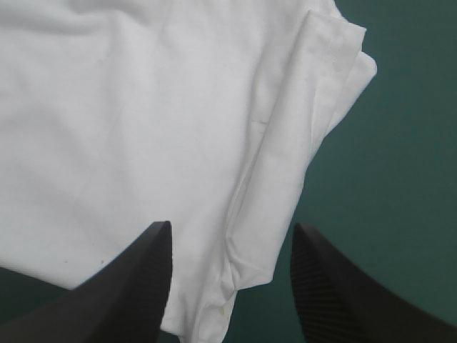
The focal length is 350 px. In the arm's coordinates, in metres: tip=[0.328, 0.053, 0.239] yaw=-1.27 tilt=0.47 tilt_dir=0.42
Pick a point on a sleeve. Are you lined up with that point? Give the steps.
Sleeve: at (329, 71)
Where the gripper would land: (239, 218)
Gap right in the picture ~ 0.065 m
Gap up in the picture ~ 0.111 m
Picture right, in the arm's axes = (cos(yaw), sin(yaw)) = (cos(-1.27), sin(-1.27)) = (0.296, -0.955)
Picture up, in the arm's axes = (-sin(yaw), cos(yaw)) = (0.955, 0.296)
Move = gap right * picture right + gap up * picture up = 0.065 * (0.296, -0.955) + 0.111 * (0.955, 0.296) = (0.125, -0.029) m
Goal = tip + move = (0.328, 0.053) + (0.125, -0.029) = (0.453, 0.024) m
Distance to move = sqrt(0.125**2 + (-0.029)**2) = 0.128 m
Lined up (within 0.02 m)? 0.128 >= 0.02, so no
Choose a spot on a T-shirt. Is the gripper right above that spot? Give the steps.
T-shirt: at (188, 112)
Where the gripper would land: (239, 218)
Gap right in the picture ~ -0.043 m
Gap up in the picture ~ 0.084 m
Picture right, in the arm's axes = (cos(yaw), sin(yaw)) = (cos(-1.27), sin(-1.27)) = (0.296, -0.955)
Picture up, in the arm's axes = (-sin(yaw), cos(yaw)) = (0.955, 0.296)
Move = gap right * picture right + gap up * picture up = -0.043 * (0.296, -0.955) + 0.084 * (0.955, 0.296) = (0.067, 0.066) m
Goal = tip + move = (0.328, 0.053) + (0.067, 0.066) = (0.395, 0.119) m
Distance to move = sqrt(0.067**2 + 0.066**2) = 0.094 m
Lined up (within 0.02 m)? 0.094 >= 0.02, so no
